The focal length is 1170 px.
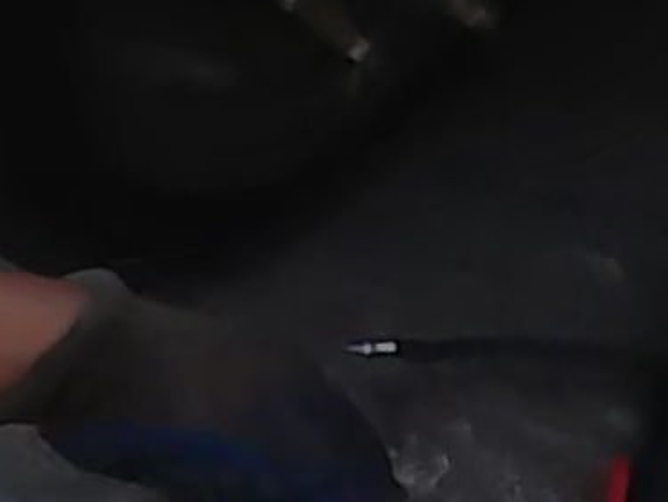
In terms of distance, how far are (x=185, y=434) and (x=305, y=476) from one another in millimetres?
52

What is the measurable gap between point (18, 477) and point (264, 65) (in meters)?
0.275

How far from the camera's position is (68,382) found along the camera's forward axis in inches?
15.66

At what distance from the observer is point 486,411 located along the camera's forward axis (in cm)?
65.8

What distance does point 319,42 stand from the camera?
2.105ft

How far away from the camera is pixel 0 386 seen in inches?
15.64

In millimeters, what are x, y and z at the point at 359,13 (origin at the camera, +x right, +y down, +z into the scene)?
(14, -121, 608)

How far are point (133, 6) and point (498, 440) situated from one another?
1.031 ft

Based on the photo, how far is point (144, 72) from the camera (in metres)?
0.708

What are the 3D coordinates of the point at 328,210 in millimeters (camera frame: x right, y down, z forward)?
(-2, -27, 796)

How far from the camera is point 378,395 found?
0.643 meters

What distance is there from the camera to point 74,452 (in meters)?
0.444

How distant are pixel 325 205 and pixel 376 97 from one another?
12.9 cm

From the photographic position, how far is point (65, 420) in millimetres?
412

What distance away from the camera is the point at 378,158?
0.734 m

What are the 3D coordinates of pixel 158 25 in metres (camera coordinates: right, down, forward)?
(-0.095, -0.124, 0.668)
